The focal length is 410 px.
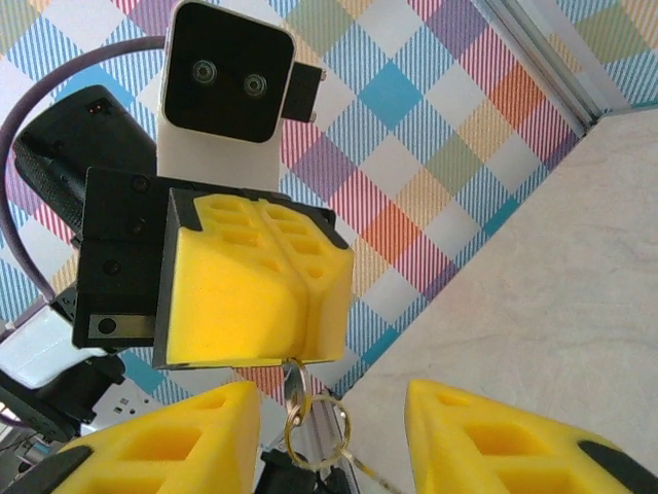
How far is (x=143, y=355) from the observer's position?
687mm

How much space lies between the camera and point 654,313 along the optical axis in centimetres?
39.4

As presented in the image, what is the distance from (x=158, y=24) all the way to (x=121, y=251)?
0.642m

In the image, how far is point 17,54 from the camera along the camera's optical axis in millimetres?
618

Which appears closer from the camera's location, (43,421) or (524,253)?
(43,421)

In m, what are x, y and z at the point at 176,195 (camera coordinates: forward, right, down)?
(0.122, -0.045, -0.016)

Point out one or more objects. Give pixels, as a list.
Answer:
- key (296, 378)

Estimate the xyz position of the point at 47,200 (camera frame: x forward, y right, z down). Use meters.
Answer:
(0.225, -0.155, -0.027)

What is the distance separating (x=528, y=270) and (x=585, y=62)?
0.400 m

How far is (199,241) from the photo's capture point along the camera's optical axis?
0.312 ft

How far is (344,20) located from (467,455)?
2.459 ft

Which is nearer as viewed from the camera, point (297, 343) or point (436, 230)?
point (297, 343)

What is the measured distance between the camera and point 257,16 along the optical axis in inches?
25.99

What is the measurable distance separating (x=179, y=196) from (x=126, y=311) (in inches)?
2.32

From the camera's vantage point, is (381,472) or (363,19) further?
(363,19)

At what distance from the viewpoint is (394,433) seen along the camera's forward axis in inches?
21.97

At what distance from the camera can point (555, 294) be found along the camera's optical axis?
0.509m

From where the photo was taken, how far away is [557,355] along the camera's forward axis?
446 millimetres
